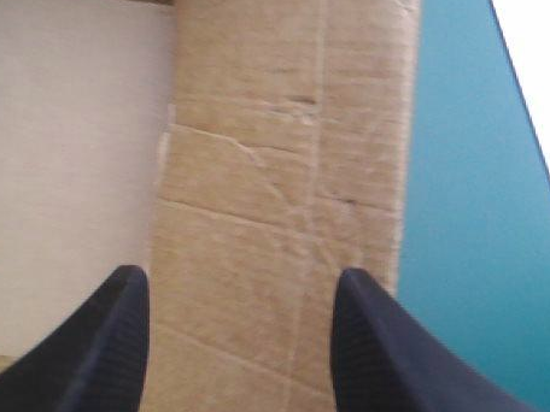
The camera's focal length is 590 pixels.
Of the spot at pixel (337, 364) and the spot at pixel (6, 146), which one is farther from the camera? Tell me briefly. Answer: The spot at pixel (6, 146) sits farther back.
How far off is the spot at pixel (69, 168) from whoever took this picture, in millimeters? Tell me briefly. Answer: I'd estimate 273 mm.
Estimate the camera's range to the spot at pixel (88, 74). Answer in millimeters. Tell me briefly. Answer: Roughly 269 mm from the viewpoint.
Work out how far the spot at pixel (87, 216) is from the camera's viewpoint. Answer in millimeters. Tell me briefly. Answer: About 276 mm.
